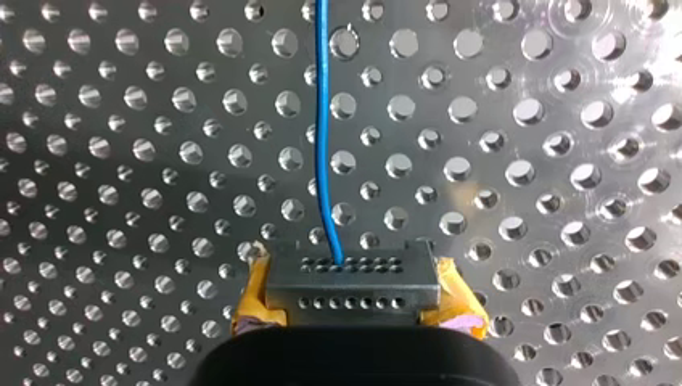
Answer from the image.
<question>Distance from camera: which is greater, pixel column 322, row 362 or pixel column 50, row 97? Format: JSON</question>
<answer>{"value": "pixel column 50, row 97"}</answer>
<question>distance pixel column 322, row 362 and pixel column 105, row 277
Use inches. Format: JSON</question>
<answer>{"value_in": 6.9}</answer>
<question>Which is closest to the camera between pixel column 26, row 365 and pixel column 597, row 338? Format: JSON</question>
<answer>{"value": "pixel column 597, row 338"}</answer>
